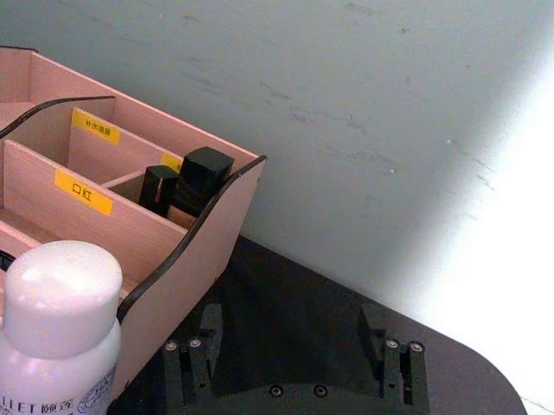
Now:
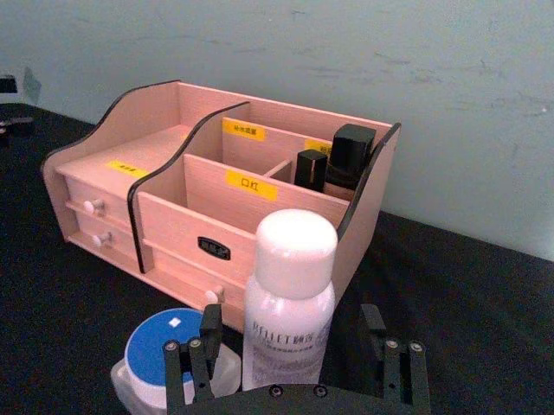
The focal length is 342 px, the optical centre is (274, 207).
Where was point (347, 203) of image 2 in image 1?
[184, 232]
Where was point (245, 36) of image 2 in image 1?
[130, 25]
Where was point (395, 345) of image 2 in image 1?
on the gripper
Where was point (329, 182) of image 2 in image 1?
[174, 206]
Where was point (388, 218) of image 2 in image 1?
[246, 243]
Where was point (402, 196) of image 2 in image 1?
[267, 226]
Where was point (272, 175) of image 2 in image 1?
[113, 186]
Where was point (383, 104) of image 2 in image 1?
[261, 132]
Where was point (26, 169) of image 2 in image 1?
out of view
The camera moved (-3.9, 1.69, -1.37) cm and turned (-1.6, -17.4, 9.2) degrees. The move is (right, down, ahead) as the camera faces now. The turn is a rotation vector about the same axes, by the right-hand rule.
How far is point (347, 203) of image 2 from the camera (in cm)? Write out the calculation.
Match in image 1: (184, 232)
Lens distortion: small
Corrected for the turn = (184, 232) rotated by (1.6, 17.4, -9.2) degrees = (294, 227)
Parallax in x = 294 − 347 = -53 px
Pixels from centre = 294 − 274 = 20 px
Depth = (focal length × move right − pixels from centre × move ahead) ÷ parallax = (342 × (-3.9) − 20 × (-1.37)) ÷ (-53) = (-1333.8 − (-27.4)) ÷ (-53) = -1306.4 ÷ (-53) = 24.6 cm
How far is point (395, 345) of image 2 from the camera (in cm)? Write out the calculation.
Match in image 1: it moves with the camera, so can't triangulate
Depth by eye ≈ 13.5 cm
